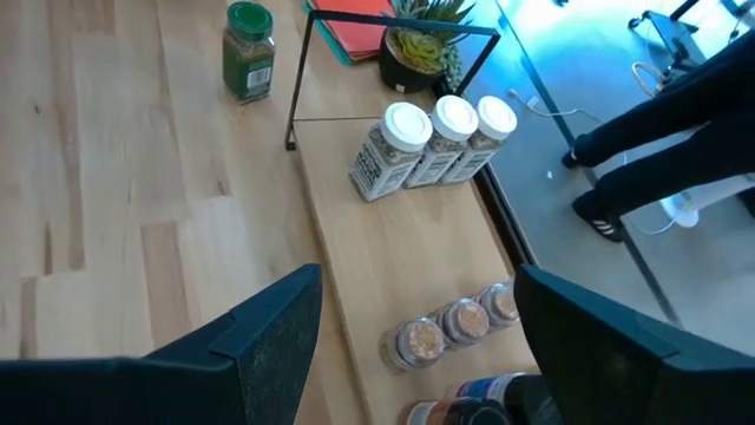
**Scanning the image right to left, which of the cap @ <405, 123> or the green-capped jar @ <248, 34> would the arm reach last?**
The green-capped jar

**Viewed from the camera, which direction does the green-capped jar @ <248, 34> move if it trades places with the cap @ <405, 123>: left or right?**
Right

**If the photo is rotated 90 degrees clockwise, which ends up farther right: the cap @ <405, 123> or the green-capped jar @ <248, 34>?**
The green-capped jar

